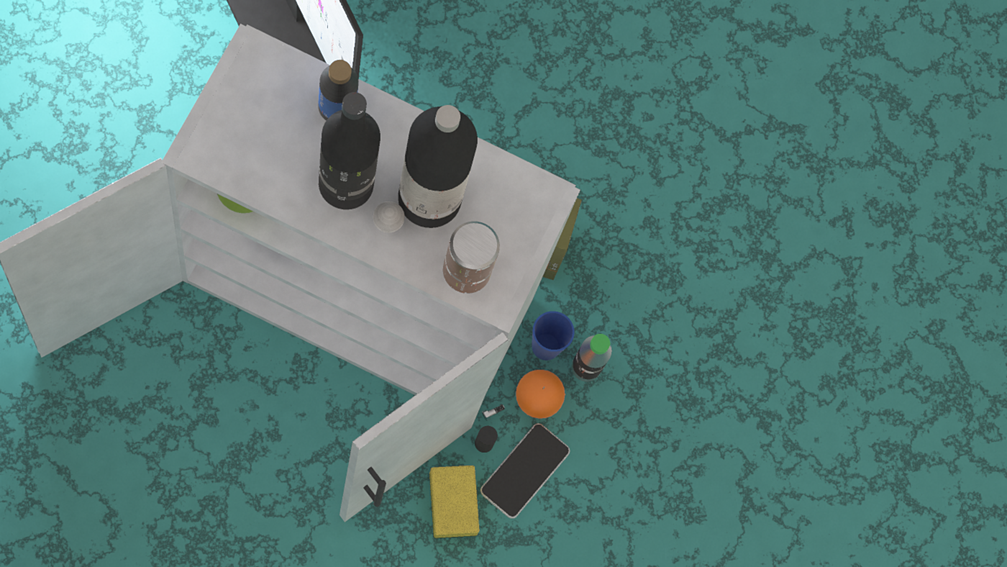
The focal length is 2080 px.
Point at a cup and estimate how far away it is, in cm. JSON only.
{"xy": [552, 334], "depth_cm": 339.9}
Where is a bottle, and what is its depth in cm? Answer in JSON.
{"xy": [436, 166], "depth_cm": 262.1}
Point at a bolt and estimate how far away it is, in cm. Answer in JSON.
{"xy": [492, 412], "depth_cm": 334.4}
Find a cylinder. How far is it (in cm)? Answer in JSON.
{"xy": [485, 439], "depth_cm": 328.0}
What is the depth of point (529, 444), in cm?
334.0
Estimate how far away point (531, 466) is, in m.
3.330
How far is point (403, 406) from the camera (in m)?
2.773
